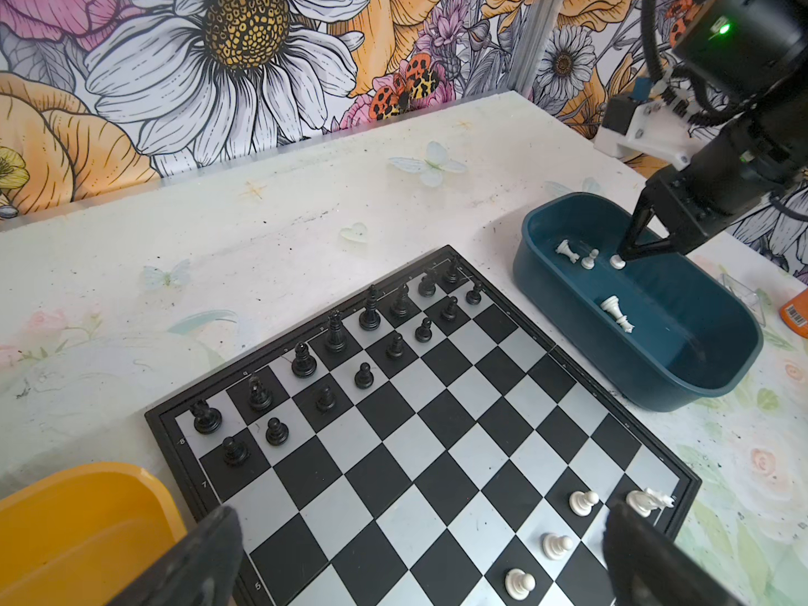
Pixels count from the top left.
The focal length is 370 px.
Work out how the tool tip must move in its own frame to touch the yellow tray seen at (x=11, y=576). A rough figure will do. Answer in a sentence.
Getting the fingertips onto the yellow tray requires moving 234 mm left, 133 mm down and 70 mm forward.

whats the distance to the board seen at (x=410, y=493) from the gripper fingers
A rough figure will do. Answer in a sentence.
From the end effector fingertips to the board it is 192 mm.

Along the direction of approach, how far does the white pawn seen at (x=583, y=500) lie ahead of the tips? A rough figure will do. Answer in a sentence.
Measured along the approach axis, the fingertips are short of the white pawn seen at (x=583, y=500) by 133 mm.

Tell me the sideways distance I'd have to cover to line up with the white pawn seen at (x=583, y=500). A rough figure will do. Answer in a sentence.
I need to move sideways to line up with the white pawn seen at (x=583, y=500), and the move is 124 mm right.

